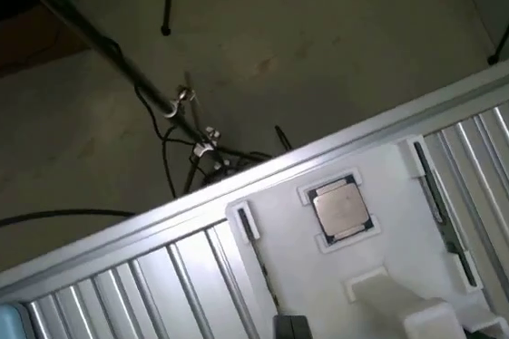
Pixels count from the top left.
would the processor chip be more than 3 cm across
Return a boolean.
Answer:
True
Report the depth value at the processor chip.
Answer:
31.8 cm
